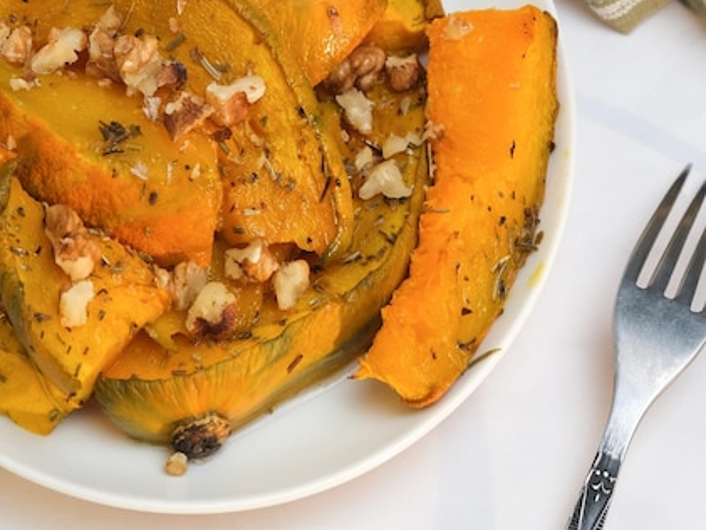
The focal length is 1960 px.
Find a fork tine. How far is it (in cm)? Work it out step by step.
Location: (653, 228)
Edges: (626, 280), (688, 163)
Size in pixels = sqrt((688 - 626)^2 + (280 - 163)^2) = 132 px
Real size ≈ 3.3 cm
Depth = focal length * real size / size in pixels = 1960 * 3.3 / 132 = 49.0 cm
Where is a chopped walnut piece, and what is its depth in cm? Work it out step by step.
Location: (71, 242)
Edges: (54, 205), (88, 277)
Size in pixels = sqrt((88 - 54)^2 + (277 - 205)^2) = 80 px
Real size ≈ 1.8 cm
Depth = focal length * real size / size in pixels = 1960 * 1.8 / 80 = 44.1 cm
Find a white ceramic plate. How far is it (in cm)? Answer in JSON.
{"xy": [84, 438], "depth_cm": 44.6}
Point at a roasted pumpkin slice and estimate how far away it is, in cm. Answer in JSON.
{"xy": [145, 54], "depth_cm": 45.3}
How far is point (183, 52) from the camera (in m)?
0.460
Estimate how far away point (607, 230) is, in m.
0.506
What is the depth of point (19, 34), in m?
0.468
